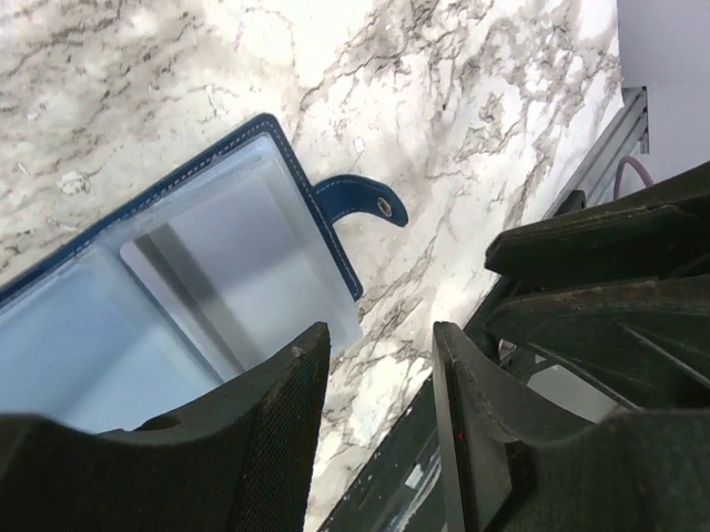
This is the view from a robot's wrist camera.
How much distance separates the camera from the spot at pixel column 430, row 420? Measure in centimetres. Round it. It's roughly 33 cm from the lens.
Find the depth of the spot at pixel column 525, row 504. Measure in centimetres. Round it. 5 cm, roughly.
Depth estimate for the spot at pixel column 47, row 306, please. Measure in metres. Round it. 0.15 m from the camera.
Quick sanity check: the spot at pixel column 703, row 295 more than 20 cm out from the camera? No.
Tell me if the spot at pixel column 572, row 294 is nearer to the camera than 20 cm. Yes.
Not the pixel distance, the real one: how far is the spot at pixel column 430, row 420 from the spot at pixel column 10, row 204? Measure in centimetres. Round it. ~27 cm
